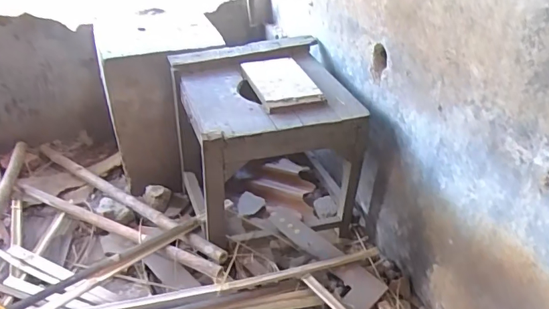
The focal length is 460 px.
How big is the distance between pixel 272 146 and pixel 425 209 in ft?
1.328

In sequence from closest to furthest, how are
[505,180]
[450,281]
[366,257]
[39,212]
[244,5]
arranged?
[505,180] → [450,281] → [366,257] → [39,212] → [244,5]

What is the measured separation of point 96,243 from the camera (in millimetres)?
1337

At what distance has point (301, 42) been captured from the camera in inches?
58.88

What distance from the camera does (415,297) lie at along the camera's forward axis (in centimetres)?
123.2

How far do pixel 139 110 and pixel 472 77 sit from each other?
95.6 centimetres

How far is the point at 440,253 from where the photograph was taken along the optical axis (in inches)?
43.58

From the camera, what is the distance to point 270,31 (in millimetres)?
1792

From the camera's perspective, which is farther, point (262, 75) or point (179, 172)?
point (179, 172)

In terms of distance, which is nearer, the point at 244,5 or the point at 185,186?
the point at 185,186

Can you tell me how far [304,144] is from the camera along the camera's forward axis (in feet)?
3.753

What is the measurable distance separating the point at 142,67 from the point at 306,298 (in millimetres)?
780

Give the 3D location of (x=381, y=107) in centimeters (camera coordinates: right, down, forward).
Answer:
(27.7, -12.2, 120.3)

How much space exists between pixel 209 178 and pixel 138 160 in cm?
48.3

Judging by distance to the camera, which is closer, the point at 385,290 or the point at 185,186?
the point at 385,290

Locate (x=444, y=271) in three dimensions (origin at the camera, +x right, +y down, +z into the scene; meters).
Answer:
(0.405, 0.279, 1.108)

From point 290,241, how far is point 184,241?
0.295m

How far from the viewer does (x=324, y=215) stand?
1.429 m

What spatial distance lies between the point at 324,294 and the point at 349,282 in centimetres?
8.9

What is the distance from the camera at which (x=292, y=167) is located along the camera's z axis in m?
1.587

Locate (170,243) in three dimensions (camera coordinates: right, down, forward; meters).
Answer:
(-0.284, 0.243, 1.263)

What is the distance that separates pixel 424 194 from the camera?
1117 mm

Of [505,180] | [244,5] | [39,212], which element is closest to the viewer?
[505,180]
